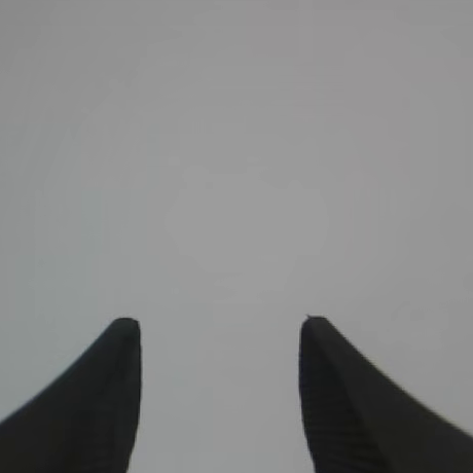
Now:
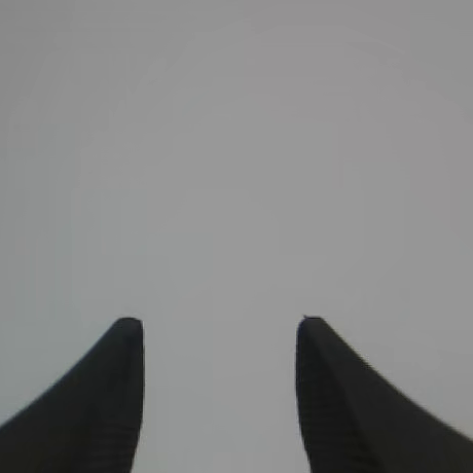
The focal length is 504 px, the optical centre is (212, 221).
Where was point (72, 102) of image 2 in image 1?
out of view
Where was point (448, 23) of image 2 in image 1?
out of view
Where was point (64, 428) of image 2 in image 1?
on the gripper
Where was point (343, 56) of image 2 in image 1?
out of view
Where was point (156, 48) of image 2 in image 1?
out of view
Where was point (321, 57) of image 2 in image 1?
out of view
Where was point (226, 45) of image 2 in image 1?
out of view
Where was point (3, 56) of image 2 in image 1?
out of view
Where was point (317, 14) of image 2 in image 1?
out of view
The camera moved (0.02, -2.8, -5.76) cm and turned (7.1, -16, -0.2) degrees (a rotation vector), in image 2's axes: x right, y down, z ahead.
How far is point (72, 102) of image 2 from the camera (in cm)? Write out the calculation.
In image 1: out of view, so can't triangulate
Depth by eye ≈ 32.4 cm
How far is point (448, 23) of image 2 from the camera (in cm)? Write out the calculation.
In image 1: out of view, so can't triangulate
Depth by eye ≈ 33.1 cm
